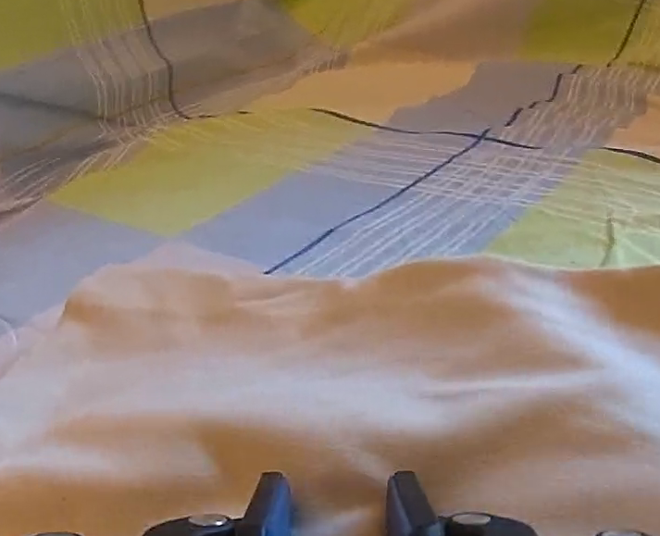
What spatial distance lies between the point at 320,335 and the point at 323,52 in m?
0.457

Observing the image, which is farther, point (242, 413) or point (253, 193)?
point (253, 193)

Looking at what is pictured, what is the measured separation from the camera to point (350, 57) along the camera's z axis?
1.946 feet

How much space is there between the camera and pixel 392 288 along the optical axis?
0.742 feet

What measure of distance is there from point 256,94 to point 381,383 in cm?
41.6

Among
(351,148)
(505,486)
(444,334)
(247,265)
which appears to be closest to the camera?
(505,486)

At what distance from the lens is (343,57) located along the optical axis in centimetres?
59.7

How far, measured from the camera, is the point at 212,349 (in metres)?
0.217

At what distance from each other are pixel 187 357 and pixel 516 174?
203mm

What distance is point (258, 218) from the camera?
34.5 centimetres

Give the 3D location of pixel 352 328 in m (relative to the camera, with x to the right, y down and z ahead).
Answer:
(0.007, 0.019, 0.215)

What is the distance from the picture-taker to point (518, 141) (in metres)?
0.381

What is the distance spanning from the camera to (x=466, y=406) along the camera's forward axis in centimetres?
17.9

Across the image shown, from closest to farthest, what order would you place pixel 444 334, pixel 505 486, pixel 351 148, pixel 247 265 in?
pixel 505 486 → pixel 444 334 → pixel 247 265 → pixel 351 148

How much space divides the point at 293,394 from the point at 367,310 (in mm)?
46

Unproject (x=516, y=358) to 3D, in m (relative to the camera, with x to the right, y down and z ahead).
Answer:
(0.053, 0.025, 0.193)

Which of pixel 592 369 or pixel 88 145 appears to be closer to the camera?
pixel 592 369

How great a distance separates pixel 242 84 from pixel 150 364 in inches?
16.77

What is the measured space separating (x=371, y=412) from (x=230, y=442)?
38 millimetres

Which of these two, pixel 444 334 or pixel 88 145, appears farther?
pixel 88 145

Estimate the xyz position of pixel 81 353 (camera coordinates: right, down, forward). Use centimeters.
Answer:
(-8.6, 2.8, 22.9)

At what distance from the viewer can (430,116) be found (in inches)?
17.35

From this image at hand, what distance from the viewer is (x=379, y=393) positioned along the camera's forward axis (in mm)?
185
